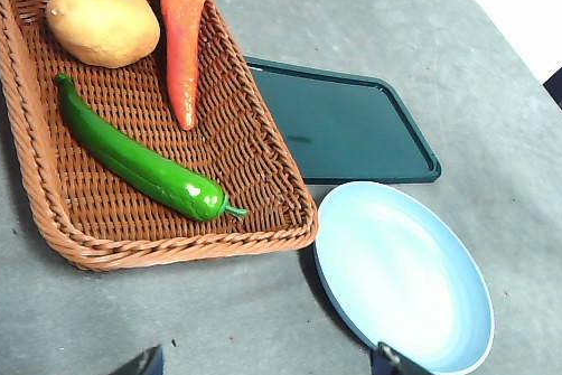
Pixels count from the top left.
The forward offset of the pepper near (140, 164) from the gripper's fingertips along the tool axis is 0.235 m.
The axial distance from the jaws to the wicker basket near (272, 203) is 0.265 m.
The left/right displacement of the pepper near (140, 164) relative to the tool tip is 0.088 m left.
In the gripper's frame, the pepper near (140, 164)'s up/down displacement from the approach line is 0.010 m up.
